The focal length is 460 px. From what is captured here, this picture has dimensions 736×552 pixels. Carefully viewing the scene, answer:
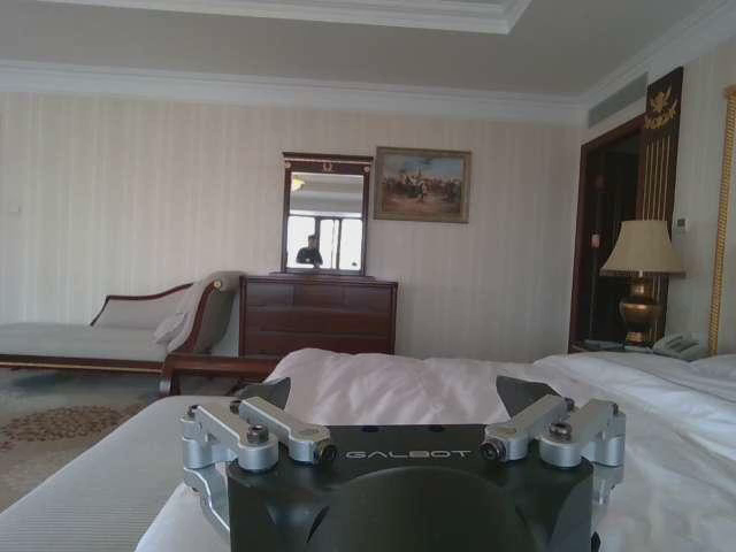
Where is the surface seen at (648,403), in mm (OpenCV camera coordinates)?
(802, 346, 1297)

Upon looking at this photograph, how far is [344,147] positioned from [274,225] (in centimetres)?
86.4

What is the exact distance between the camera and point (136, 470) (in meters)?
1.121

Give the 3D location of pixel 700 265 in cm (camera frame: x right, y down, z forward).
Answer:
(179.2, -9.6, 243.2)

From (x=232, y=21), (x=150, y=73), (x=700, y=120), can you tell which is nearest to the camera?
(x=700, y=120)

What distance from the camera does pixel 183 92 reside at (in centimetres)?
365.2

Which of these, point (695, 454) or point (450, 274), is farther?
point (450, 274)

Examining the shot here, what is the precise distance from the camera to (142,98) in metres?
3.638

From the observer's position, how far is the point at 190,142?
3669 millimetres

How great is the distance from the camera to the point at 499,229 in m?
3.822

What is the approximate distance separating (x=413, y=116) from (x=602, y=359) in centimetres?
272.5

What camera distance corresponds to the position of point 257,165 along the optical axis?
145.81 inches

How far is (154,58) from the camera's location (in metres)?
3.372

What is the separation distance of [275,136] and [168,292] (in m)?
1.536

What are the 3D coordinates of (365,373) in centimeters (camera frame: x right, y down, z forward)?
(-1.3, 29.7, 149.7)

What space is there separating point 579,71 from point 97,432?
3928mm

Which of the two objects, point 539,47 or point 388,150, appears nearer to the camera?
point 539,47

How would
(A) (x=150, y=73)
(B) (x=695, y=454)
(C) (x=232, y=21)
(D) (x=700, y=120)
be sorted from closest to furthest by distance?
(B) (x=695, y=454) → (D) (x=700, y=120) → (C) (x=232, y=21) → (A) (x=150, y=73)

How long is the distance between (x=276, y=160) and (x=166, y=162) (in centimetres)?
88.9

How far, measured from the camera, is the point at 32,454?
217.0cm

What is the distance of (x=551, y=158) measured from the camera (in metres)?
3.820

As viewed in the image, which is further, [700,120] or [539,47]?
[539,47]

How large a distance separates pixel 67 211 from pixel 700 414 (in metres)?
4.217
